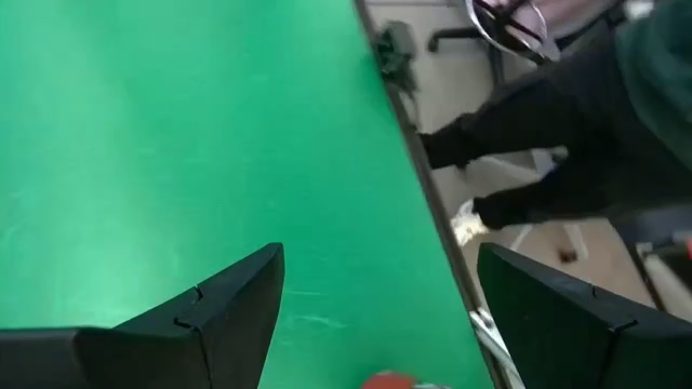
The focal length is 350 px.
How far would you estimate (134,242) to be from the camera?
0.933 ft

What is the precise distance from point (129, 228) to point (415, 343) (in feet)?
0.903

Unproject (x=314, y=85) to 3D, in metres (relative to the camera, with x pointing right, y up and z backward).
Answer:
(-0.041, 0.129, -0.400)

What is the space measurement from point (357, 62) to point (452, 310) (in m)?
0.311

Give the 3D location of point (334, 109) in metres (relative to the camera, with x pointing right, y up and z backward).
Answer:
(-0.017, 0.101, -0.399)

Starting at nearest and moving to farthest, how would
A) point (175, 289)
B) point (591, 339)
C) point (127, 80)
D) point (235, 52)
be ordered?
1. point (591, 339)
2. point (175, 289)
3. point (127, 80)
4. point (235, 52)

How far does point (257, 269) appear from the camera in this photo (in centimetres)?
8.5

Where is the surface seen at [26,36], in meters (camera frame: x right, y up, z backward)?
(-0.290, 0.146, -0.312)

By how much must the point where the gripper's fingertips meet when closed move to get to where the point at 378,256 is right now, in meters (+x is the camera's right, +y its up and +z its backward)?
(0.019, -0.040, -0.245)

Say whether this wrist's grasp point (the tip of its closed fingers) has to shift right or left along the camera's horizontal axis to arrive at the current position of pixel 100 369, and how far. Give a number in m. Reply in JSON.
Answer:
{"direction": "left", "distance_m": 0.038}

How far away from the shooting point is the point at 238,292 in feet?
0.241

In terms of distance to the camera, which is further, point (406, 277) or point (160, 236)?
point (406, 277)

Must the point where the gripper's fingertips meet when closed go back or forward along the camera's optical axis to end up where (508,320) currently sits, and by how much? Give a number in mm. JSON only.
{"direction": "back", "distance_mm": 20}

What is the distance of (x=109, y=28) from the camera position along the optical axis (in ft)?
1.117

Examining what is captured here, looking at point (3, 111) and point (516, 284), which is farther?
point (3, 111)

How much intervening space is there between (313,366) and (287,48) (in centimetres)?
33.9

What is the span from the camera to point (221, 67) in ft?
1.206

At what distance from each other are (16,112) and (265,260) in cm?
33.4

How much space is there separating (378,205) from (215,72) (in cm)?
22.1

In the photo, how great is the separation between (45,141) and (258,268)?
31.3cm

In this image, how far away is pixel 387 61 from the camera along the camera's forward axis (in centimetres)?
41.5

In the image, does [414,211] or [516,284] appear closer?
[516,284]

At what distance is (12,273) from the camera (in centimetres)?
25.1

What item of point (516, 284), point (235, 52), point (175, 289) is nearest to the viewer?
point (516, 284)

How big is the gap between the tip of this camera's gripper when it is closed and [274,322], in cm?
3.7

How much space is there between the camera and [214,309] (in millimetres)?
66

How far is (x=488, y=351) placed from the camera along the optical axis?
36.0 centimetres
